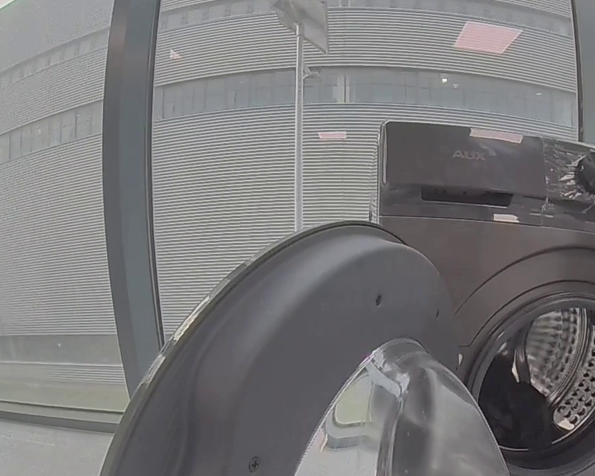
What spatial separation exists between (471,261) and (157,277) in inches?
42.87

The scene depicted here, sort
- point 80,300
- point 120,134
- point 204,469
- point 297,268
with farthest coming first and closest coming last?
point 80,300 > point 120,134 > point 297,268 > point 204,469

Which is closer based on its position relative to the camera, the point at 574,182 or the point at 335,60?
the point at 574,182

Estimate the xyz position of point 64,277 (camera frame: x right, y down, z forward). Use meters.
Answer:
(-0.886, 0.098, 1.269)

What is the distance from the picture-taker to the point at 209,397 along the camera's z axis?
133 mm

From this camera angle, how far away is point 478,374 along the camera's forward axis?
43.7 cm

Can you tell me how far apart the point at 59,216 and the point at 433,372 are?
55.51 inches

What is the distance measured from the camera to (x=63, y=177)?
4.050 feet

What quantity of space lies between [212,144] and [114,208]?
0.367 meters

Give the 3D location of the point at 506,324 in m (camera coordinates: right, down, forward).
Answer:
(0.286, 0.106, 0.430)

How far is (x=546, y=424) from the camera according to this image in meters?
0.497

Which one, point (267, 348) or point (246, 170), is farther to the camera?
point (246, 170)

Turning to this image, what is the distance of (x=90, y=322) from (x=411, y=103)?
135.4 centimetres

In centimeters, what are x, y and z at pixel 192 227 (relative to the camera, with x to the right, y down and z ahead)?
(-35.2, -4.2, 123.2)

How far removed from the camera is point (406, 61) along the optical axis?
1.115 metres

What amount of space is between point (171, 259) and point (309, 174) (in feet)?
1.797

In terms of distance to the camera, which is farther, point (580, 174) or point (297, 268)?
point (580, 174)

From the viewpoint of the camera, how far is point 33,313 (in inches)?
51.60

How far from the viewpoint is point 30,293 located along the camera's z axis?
51.25 inches

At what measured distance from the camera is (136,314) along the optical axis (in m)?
1.124

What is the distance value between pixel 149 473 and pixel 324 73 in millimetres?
1216

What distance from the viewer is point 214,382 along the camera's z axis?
13.6 cm

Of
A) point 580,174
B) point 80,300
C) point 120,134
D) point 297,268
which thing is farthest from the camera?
point 80,300
